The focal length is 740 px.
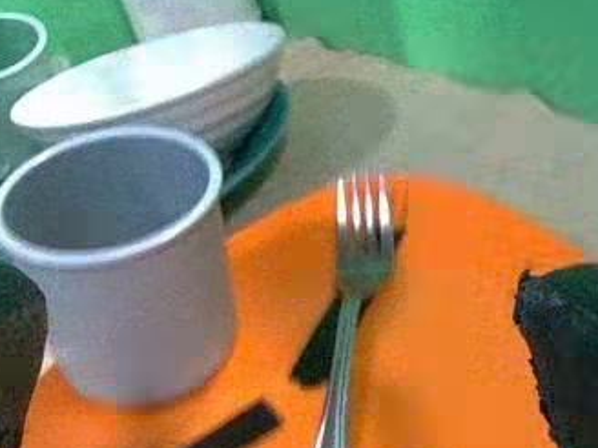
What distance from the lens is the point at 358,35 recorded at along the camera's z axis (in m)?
0.501

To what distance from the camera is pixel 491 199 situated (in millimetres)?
335

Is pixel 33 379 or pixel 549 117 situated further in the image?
pixel 549 117

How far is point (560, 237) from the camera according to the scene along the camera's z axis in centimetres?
31.1

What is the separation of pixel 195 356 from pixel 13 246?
2.97 inches

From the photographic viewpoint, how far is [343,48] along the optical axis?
525mm

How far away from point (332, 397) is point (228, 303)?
5.2 cm

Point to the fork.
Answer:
(338, 386)

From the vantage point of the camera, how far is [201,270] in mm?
251

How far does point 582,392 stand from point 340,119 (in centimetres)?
37.7

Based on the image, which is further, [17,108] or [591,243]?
[17,108]

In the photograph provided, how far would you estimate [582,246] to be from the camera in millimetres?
310

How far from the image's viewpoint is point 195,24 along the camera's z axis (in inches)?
20.88

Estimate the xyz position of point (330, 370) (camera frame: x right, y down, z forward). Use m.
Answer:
(0.011, 0.054, 0.272)

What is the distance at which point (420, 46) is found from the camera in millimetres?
447

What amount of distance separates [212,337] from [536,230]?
0.464 feet

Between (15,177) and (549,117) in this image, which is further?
(549,117)

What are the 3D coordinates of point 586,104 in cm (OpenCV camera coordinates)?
(13.1, -5.5, 35.3)
